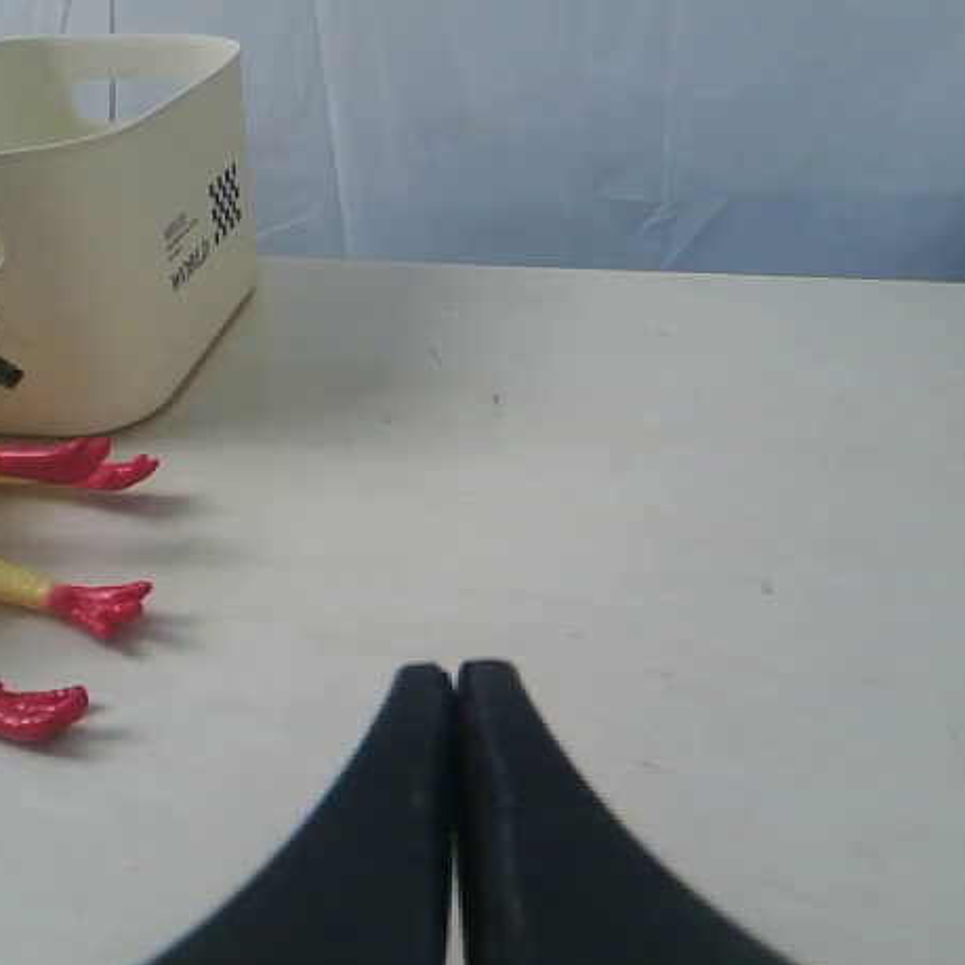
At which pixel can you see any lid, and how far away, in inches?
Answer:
I don't see any lid in this image.
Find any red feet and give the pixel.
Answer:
[19, 713]
